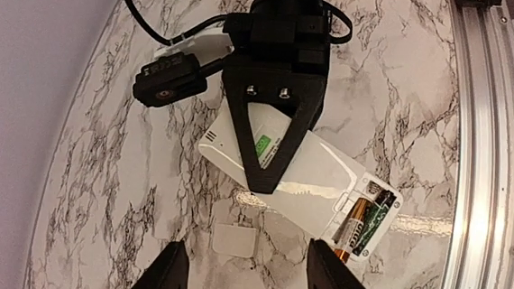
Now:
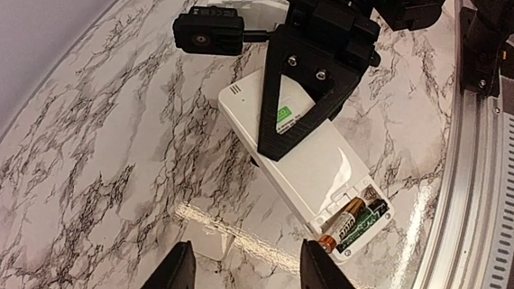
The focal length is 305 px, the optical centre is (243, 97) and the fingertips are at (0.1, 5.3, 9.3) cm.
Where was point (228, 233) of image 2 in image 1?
[253, 228]
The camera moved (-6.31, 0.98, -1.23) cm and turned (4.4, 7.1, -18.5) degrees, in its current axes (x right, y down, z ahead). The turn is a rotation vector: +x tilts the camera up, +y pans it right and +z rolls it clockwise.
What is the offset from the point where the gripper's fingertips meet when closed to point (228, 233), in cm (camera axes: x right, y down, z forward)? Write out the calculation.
Match in image 1: (253, 228)
Lens distortion: small
Without the rotation = (253, 228) rotated by (-4.4, -7.1, 18.5) degrees = (167, 248)
Disparity in x = 167 - 228 = -61 px
Pixels from centre = 167 - 243 = -76 px
Depth = (focal length × move right - pixels from centre × move ahead) / disparity = (305 × (-6.31) - (-76) × (-1.23)) / (-61) = (-1924.55 - 93.48) / (-61) = -2018.03 / (-61) = 33.1 cm
Right of the camera ≈ -1.7 cm
Down from the camera ≈ 15.7 cm
Offset = (right, down, depth) - fingertips = (-1.7, 15.7, 33.1) - (0.1, 5.3, 9.3) = (-1.8, 10.4, 23.8) cm
Between the fingers? no
